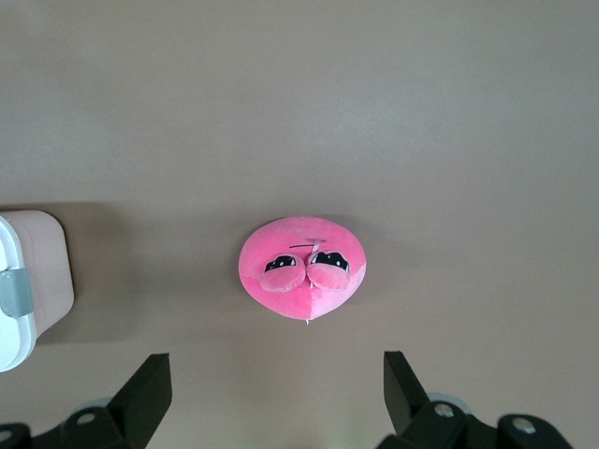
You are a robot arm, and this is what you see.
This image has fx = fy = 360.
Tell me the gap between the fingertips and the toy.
275 millimeters

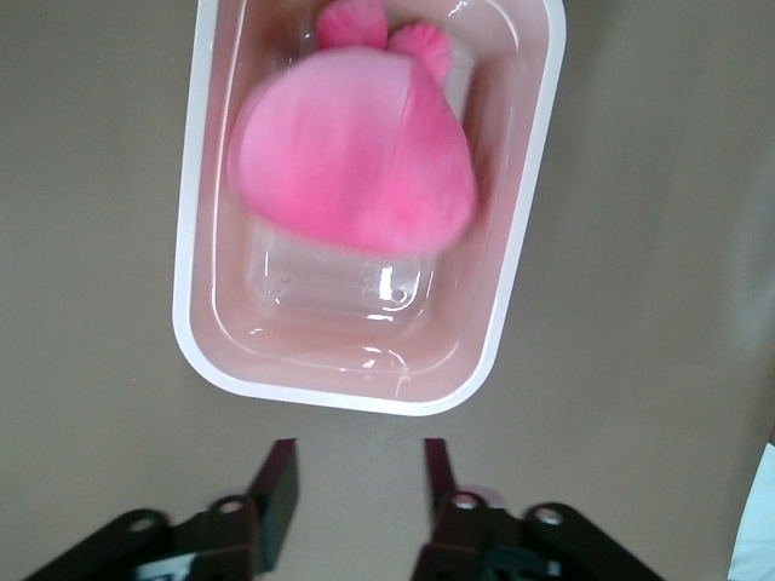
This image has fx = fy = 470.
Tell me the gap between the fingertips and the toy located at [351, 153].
211 millimeters

